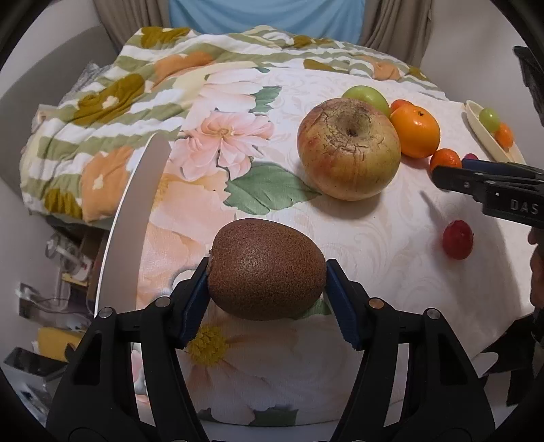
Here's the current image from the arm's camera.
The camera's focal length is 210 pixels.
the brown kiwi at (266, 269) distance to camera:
8.6 cm
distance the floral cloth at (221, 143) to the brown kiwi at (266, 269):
13.5 cm
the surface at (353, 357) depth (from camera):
9.6 cm
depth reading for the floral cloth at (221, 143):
18.2 cm
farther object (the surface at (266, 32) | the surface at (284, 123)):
The surface at (266, 32)
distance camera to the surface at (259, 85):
23.9 cm
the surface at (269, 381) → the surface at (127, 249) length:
11.7 cm
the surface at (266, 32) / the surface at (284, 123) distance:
108.1 cm
